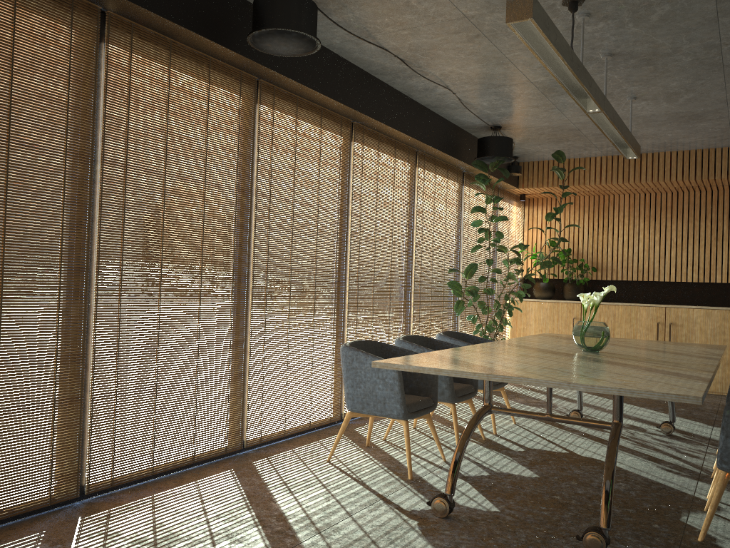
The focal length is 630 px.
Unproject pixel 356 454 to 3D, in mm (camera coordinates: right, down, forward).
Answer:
(-74, 1492, 5240)

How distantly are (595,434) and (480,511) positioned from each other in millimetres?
2815

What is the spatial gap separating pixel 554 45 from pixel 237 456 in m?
3.77

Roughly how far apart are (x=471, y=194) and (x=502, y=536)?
628 centimetres

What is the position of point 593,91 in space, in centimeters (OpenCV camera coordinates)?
(173, -138, 479)

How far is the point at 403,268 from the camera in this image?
747 cm

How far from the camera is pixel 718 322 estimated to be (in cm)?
921

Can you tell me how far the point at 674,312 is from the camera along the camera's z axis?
374 inches

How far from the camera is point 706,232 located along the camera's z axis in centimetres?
985

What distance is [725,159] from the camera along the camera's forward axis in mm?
8763

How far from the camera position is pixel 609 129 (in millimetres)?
5715

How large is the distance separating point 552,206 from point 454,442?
21.3 feet

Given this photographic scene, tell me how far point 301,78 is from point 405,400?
2.78m

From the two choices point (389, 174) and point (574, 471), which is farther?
point (389, 174)

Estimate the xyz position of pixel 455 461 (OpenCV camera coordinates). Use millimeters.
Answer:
(561, 1155, 3903)

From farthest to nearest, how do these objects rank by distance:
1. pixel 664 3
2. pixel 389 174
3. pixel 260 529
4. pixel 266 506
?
pixel 389 174
pixel 664 3
pixel 266 506
pixel 260 529

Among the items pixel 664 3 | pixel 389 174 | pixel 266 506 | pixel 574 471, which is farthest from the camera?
pixel 389 174

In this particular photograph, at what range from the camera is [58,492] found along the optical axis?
3769 millimetres

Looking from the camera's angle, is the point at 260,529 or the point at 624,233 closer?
the point at 260,529

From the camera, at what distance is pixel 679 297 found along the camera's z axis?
33.5ft

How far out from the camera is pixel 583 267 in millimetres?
10803

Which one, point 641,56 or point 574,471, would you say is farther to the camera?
point 641,56

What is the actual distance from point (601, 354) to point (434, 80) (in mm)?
3203
